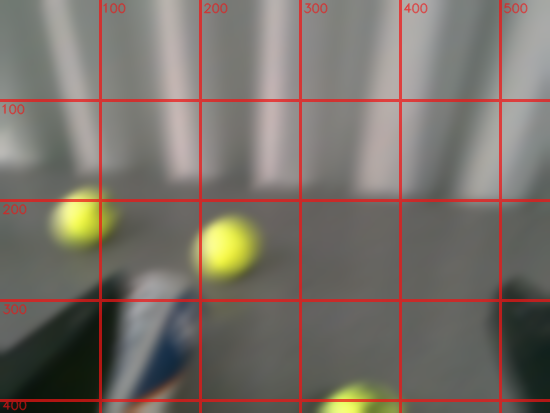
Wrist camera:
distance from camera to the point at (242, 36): 617 millimetres
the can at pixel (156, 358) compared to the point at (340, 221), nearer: the can at pixel (156, 358)
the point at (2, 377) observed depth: 68 millimetres
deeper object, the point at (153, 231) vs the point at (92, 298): the point at (153, 231)
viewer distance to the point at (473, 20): 587 millimetres
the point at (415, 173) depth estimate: 695 millimetres
